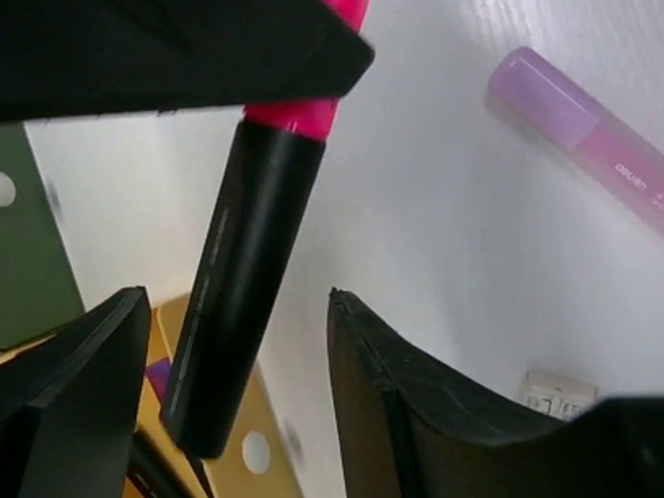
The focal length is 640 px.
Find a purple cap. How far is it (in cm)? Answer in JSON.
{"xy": [528, 83], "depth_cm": 26.4}
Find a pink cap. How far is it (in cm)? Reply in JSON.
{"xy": [308, 119], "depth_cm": 12.9}
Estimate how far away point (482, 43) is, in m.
0.284
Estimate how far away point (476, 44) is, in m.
0.285
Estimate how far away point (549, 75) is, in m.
0.260
